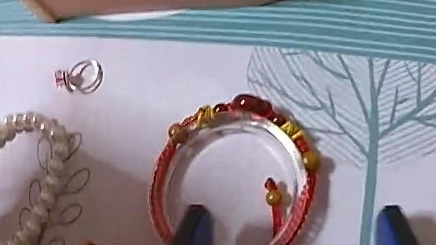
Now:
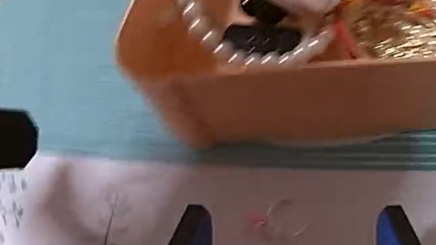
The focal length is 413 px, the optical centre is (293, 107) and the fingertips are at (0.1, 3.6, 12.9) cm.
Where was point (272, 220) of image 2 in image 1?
[69, 77]
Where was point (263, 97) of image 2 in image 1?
out of view
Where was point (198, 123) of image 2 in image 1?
[38, 1]
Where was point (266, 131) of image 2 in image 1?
[91, 8]
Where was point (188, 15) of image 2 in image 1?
out of view
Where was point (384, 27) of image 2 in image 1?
out of view
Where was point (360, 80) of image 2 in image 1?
out of view
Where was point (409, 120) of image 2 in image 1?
out of view
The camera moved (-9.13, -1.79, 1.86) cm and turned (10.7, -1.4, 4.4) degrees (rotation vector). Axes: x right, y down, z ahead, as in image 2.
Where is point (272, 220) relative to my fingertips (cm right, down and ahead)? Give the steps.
Match in image 1: (69, 77)
Lens distortion: too large to triangulate
Depth ≈ 16.1 cm
Right of the camera = (x − centre x) × depth / focal length = (272 − 293) × 16.1 / 413 = -0.8 cm
Down from the camera = (y − centre y) × depth / focal length = (220 − 107) × 16.1 / 413 = 4.4 cm
From the fingertips = (right, down, depth) − fingertips = (-0.8, 4.4, 16.1) − (0.1, 3.6, 12.9) = (-0.9, 0.8, 3.2) cm
Between the fingers? no
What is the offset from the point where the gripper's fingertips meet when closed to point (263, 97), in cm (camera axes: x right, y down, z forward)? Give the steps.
Match in image 1: out of view, so can't triangulate
Depth ≈ 15.5 cm
Right of the camera = (x − centre x) × depth / focal length = (263 − 293) × 15.5 / 413 = -1.1 cm
Down from the camera = (y − centre y) × depth / focal length = (97 − 107) × 15.5 / 413 = -0.4 cm
From the fingertips = (right, down, depth) − fingertips = (-1.1, -0.4, 15.5) − (0.1, 3.6, 12.9) = (-1.2, -4.0, 2.6) cm
Between the fingers? no
